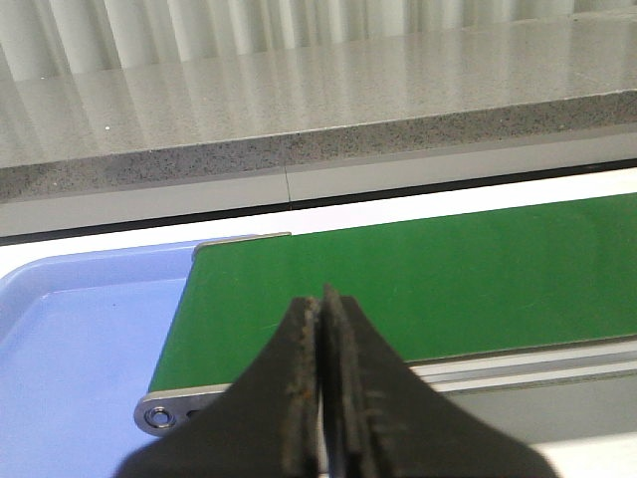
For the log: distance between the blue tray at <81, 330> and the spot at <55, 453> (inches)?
5.0in
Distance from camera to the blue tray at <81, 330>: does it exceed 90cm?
no
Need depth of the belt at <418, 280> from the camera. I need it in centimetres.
31.6cm
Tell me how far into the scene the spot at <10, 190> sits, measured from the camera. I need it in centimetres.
56.1cm
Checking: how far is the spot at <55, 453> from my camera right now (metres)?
0.313m
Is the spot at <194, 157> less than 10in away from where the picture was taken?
no
